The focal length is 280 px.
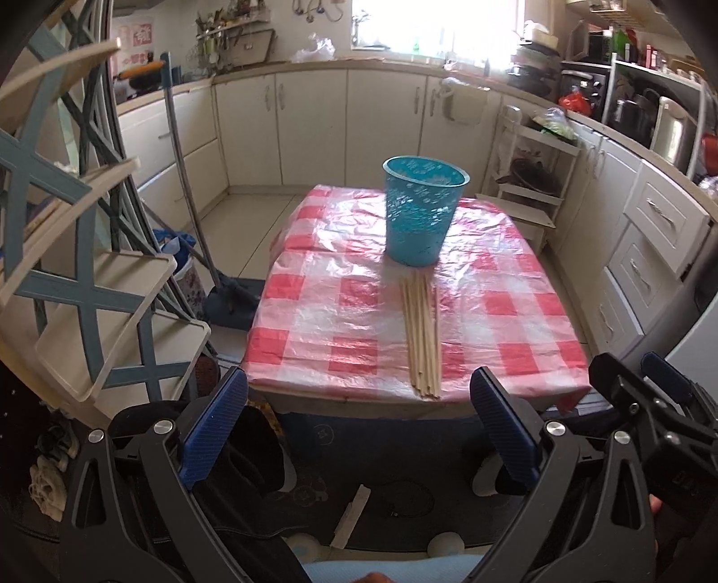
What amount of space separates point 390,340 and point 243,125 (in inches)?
57.54

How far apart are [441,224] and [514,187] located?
0.923 meters

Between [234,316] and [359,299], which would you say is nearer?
[359,299]

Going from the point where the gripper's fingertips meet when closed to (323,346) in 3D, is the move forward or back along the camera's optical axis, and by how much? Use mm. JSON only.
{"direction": "forward", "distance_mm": 208}

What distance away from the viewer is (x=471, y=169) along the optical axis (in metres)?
1.250

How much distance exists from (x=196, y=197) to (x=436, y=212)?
1344mm

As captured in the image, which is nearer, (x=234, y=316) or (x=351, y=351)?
(x=351, y=351)

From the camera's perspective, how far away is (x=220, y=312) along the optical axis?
833mm

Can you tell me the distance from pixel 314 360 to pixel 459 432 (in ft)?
1.789

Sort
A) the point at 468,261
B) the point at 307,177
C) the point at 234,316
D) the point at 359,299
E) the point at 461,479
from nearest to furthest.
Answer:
the point at 359,299, the point at 468,261, the point at 461,479, the point at 234,316, the point at 307,177

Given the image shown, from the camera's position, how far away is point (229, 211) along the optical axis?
142.0 cm

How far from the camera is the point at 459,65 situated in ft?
3.934

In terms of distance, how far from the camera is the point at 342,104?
111.7cm

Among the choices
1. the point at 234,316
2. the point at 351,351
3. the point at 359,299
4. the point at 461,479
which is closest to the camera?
the point at 351,351

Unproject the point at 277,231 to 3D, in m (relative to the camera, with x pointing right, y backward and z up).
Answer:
(-0.383, -1.275, 0.291)

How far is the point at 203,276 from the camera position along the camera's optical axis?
3.394 feet

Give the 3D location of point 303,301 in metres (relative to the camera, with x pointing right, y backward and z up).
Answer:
(-0.077, -0.393, -0.014)

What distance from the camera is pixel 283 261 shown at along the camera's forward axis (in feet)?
1.492

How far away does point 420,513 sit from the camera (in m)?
0.487

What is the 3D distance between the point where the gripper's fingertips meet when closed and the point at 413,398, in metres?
0.194

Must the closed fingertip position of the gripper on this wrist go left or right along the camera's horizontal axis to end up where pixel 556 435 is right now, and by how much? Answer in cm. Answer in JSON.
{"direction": "right", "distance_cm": 6.0}

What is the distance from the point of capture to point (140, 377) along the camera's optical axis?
0.274 meters

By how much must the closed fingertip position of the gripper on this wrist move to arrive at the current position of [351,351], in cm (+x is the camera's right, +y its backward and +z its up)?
(-0.7, -20.6, -3.9)

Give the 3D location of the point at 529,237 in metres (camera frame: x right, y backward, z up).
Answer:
(0.797, -1.082, 0.248)

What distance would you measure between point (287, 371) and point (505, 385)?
0.886 feet

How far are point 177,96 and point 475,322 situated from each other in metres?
1.454

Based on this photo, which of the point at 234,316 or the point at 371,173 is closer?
the point at 234,316
